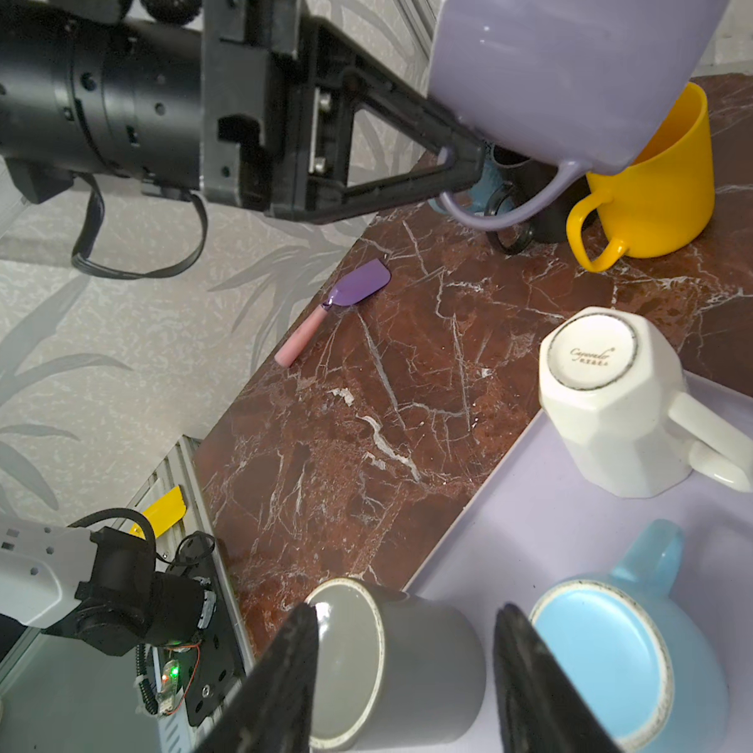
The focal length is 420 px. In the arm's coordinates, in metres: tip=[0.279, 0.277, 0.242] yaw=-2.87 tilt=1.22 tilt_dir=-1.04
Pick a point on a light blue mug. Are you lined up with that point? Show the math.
Light blue mug: pixel (634, 654)
Spot straight below the gripper: (619, 689)
Gap right in the image: about 0.028 m
Gap up in the image: about 0.004 m
Image right, in the arm's axes = (cos(yaw), sin(yaw)) = (cos(-2.87), sin(-2.87)) = (-0.963, -0.268)
Image up, in the arm's axes = (-sin(yaw), cos(yaw)) = (0.268, -0.963)
Move = gap right * image right + gap up * image up = 0.028 * (-0.963, -0.268) + 0.004 * (0.268, -0.963) = (-0.026, -0.011) m
Goal = tip + move = (0.279, 0.277) + (-0.026, -0.011) = (0.253, 0.266) m
Length of the move = sqrt((-0.026)^2 + (-0.011)^2) = 0.028 m
Lined up (within 0.02 m)? 0.028 >= 0.02, so no
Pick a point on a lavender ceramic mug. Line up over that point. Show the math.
Lavender ceramic mug: pixel (563, 76)
Spot straight below the gripper: (619, 689)
Gap right in the image: about 0.078 m, after correcting for the viewing angle (in raw pixels, the point is left of the landing spot)
Gap up in the image: about 0.153 m
Image right, in the arm's axes = (cos(yaw), sin(yaw)) = (cos(-2.87), sin(-2.87)) = (-0.963, -0.268)
Image up, in the arm's axes = (-sin(yaw), cos(yaw)) = (0.268, -0.963)
Move = gap right * image right + gap up * image up = 0.078 * (-0.963, -0.268) + 0.153 * (0.268, -0.963) = (-0.034, -0.168) m
Goal = tip + move = (0.279, 0.277) + (-0.034, -0.168) = (0.245, 0.109) m
Length of the move = sqrt((-0.034)^2 + (-0.168)^2) = 0.171 m
Lined up already (within 0.02 m)? 0.171 >= 0.02, so no
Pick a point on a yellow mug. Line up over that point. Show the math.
Yellow mug: pixel (655, 202)
Spot straight below the gripper: (619, 689)
Gap right in the image: about 0.124 m
Gap up in the image: about 0.269 m
Image right, in the arm's axes = (cos(yaw), sin(yaw)) = (cos(-2.87), sin(-2.87)) = (-0.963, -0.268)
Image up, in the arm's axes = (-sin(yaw), cos(yaw)) = (0.268, -0.963)
Move = gap right * image right + gap up * image up = 0.124 * (-0.963, -0.268) + 0.269 * (0.268, -0.963) = (-0.047, -0.292) m
Goal = tip + move = (0.279, 0.277) + (-0.047, -0.292) = (0.232, -0.015) m
Length of the move = sqrt((-0.047)^2 + (-0.292)^2) = 0.296 m
Lined up already (within 0.02 m)? 0.296 >= 0.02, so no
